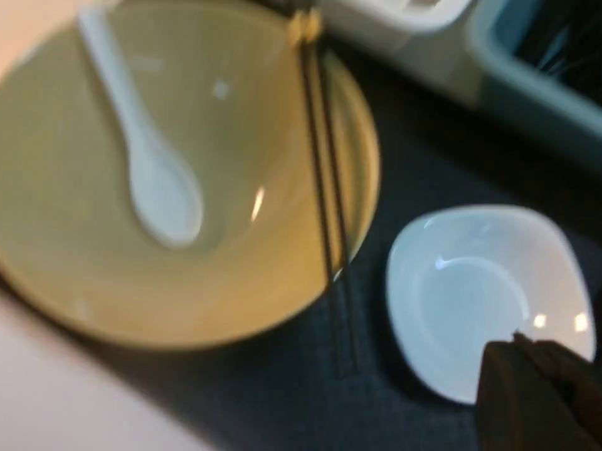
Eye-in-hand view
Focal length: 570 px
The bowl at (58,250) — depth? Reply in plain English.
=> The estimated depth of the bowl at (58,250) from the camera is 13.7 inches.
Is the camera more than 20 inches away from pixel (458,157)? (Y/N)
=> N
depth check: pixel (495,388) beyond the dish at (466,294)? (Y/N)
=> N
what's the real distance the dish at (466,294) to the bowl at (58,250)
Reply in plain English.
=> The estimated distance from the bowl at (58,250) to the dish at (466,294) is 10.4 inches.
